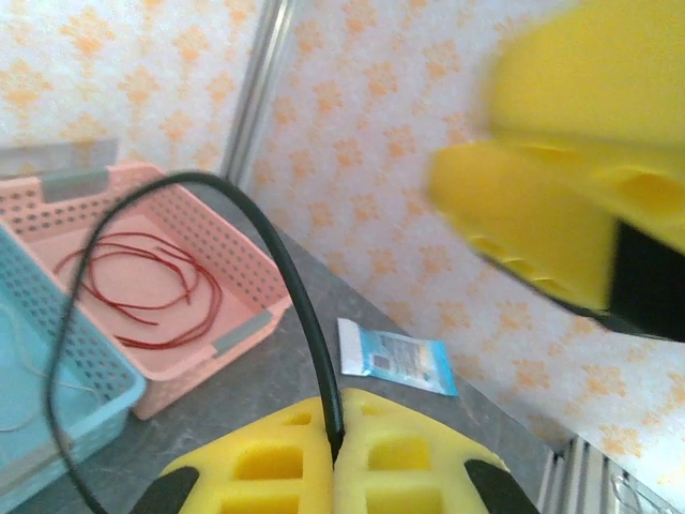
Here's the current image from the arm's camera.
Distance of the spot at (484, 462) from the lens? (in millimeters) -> 62 millimeters
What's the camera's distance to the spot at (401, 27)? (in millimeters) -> 578 millimeters
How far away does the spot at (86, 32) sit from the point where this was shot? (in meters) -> 0.474 meters
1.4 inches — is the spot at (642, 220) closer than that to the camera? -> no
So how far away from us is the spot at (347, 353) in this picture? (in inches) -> 21.6 inches
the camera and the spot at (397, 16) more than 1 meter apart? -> no
